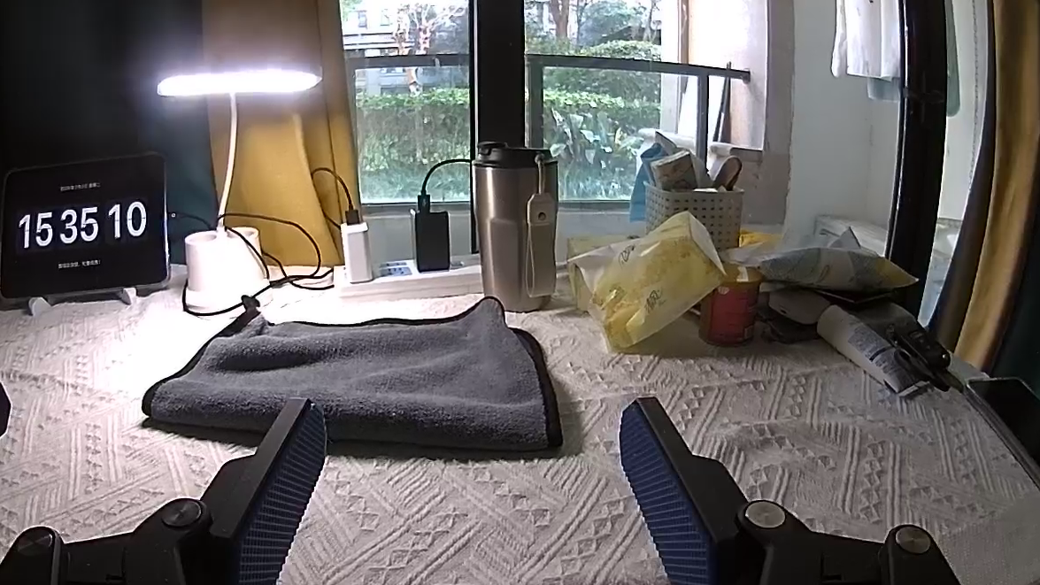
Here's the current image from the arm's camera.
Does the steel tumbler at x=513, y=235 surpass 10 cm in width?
no
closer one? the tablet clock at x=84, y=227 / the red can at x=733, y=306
the red can
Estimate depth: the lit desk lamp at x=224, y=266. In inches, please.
around 22.9 in
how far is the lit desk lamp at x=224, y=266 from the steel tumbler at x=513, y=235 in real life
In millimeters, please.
around 330 mm
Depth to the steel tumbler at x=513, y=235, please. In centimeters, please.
around 53.3 cm
